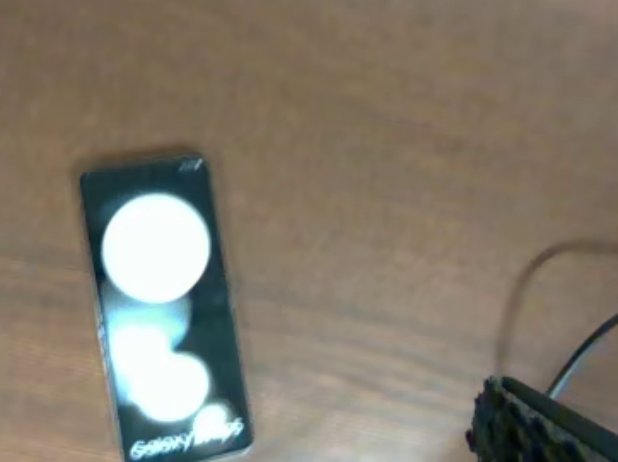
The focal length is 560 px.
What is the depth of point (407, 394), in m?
0.326
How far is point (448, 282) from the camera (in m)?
0.336
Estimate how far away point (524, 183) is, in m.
0.351
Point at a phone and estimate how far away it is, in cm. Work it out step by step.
Location: (168, 336)
Edge pixels: (99, 325), (230, 302)
Size in the image = √((230 - 99)² + (325 - 302)²) = 133 px
Actual size ≈ 7.2 cm
Distance = focal length × actual size / size in the image = 560 × 7.2 / 133 = 30.3 cm
